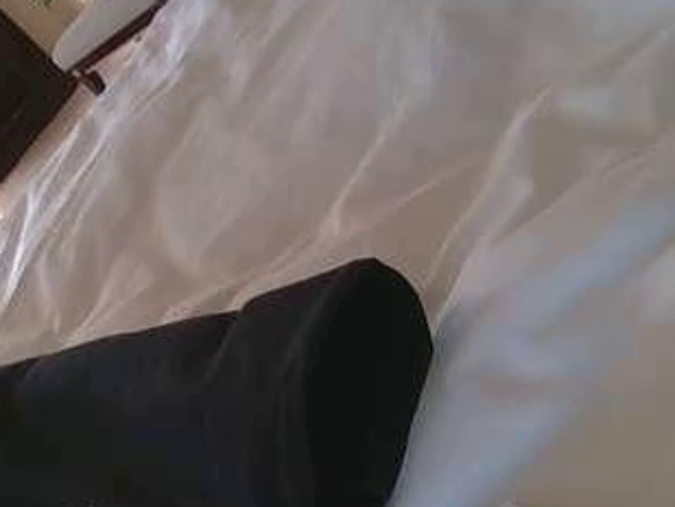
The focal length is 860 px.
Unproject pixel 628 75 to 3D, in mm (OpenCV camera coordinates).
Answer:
(106, -65, 333)

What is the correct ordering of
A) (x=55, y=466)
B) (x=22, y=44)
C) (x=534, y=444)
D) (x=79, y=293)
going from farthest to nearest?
(x=22, y=44) → (x=79, y=293) → (x=55, y=466) → (x=534, y=444)

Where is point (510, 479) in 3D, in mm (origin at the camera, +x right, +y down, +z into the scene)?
(45, 60, 227)

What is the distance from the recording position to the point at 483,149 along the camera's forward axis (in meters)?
0.37

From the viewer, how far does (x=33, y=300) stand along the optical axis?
59.2cm

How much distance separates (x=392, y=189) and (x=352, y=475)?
6.80 inches

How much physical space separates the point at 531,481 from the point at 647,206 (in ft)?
0.29

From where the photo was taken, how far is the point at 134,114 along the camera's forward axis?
2.404 ft

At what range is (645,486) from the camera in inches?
7.93

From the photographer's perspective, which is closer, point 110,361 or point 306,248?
point 110,361

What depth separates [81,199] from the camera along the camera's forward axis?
25.93 inches

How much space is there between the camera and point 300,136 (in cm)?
49.5

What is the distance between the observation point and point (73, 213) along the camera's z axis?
0.65 metres

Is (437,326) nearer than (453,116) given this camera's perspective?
Yes

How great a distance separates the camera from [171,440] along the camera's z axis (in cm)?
30.9

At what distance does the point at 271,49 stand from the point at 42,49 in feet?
16.46

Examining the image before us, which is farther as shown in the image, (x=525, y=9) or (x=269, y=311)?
(x=525, y=9)

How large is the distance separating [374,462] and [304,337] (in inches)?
1.91

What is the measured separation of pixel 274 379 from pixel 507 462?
0.273 feet

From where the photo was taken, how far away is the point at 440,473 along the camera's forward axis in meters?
0.24

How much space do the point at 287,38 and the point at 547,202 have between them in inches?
14.16

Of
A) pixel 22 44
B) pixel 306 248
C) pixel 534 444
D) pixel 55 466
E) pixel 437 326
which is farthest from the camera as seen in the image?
pixel 22 44

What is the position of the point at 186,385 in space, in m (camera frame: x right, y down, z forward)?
(-0.057, 0.050, 0.317)
